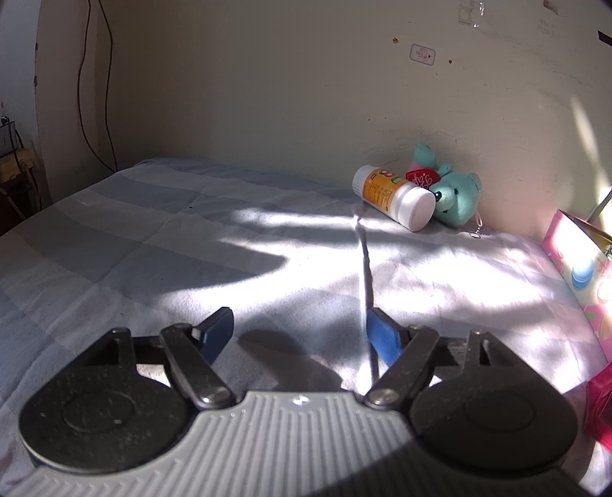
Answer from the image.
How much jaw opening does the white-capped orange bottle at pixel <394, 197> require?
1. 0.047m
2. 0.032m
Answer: 1
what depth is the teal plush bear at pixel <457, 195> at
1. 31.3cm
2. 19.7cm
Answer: 1
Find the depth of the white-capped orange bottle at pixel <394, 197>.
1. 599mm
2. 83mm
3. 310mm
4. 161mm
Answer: 3
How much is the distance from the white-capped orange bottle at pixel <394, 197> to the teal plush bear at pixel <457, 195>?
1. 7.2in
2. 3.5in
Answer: 2
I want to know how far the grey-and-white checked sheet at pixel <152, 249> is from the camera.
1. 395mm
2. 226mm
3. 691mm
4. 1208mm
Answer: 2
